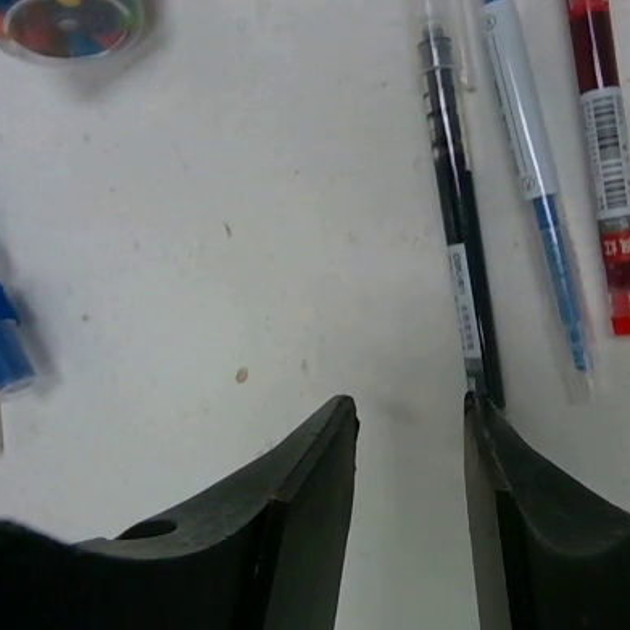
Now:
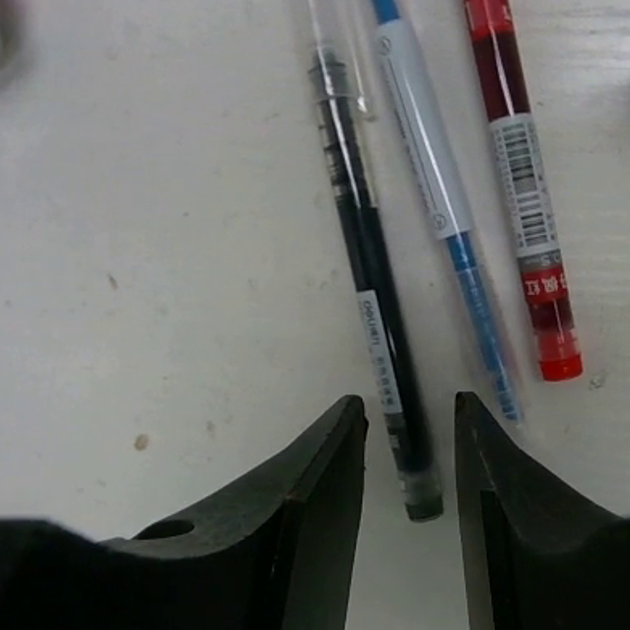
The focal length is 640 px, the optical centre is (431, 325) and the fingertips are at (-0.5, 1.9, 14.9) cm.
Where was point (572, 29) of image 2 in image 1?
out of view
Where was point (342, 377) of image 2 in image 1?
[428, 323]
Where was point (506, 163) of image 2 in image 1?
[594, 132]
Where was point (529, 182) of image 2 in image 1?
[613, 151]
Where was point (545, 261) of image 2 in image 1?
[623, 224]
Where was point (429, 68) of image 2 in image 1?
[528, 44]
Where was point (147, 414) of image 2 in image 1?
[248, 350]
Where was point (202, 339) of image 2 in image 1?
[303, 284]
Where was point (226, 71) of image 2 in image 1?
[343, 43]
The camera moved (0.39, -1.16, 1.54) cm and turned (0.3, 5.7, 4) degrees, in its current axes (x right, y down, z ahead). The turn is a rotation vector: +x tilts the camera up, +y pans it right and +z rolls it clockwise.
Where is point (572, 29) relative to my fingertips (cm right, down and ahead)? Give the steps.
Same point in image 1: out of view, so can't triangulate
Depth by eye: about 13.4 cm
Right of the camera = (x - centre x) * depth / focal length = (572 - 431) * 13.4 / 640 = 3.0 cm
Down from the camera = (y - centre y) * depth / focal length = (29 - 325) * 13.4 / 640 = -6.2 cm
From the fingertips = (right, down, depth) - fingertips = (3.0, -6.2, 13.4) - (-0.5, 1.9, 14.9) = (3.5, -8.1, -1.5) cm
If I closed now, would that point be between the fingertips? no
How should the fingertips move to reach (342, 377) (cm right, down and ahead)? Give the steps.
Same point in image 1: (428, 323)
Lens distortion: small
Corrected for the turn = (428, 323) rotated by (-0.3, -5.7, -4) degrees = (364, 329)
Parallax in y = 329 - 377 = -48 px
Pixels from centre = 329 - 325 = 4 px
Depth = (focal length * move down - pixels from centre * move ahead) / parallax = (640 * (-1.16) - 4 * 1.54) / (-48) = (-742.4 - 6.16) / (-48) = -748.56 / (-48) = 15.6 cm
Right of the camera = (x - centre x) * depth / focal length = (342 - 431) * 15.6 / 640 = -2.2 cm
Down from the camera = (y - centre y) * depth / focal length = (377 - 325) * 15.6 / 640 = 1.3 cm
From the fingertips = (right, down, depth) - fingertips = (-2.2, 1.3, 15.6) - (-0.5, 1.9, 14.9) = (-1.7, -0.6, 0.7) cm
If I closed now, would that point be between the fingertips? maybe
